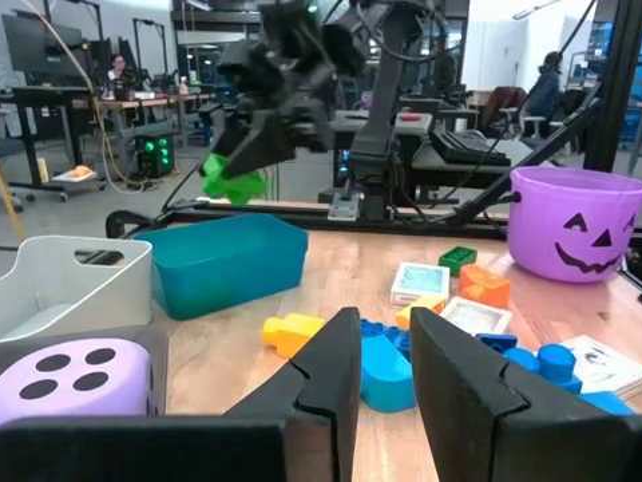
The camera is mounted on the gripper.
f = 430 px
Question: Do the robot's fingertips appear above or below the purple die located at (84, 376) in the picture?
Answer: Above

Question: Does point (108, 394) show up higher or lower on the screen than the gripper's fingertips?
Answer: Lower

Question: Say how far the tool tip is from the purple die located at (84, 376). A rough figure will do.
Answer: Approximately 8 in

